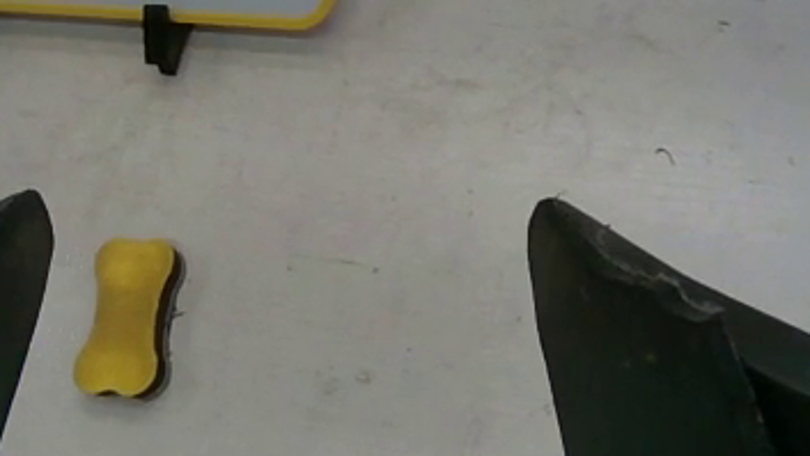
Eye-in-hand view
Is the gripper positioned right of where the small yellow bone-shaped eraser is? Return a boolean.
True

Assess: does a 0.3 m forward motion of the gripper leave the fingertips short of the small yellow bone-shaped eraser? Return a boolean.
False

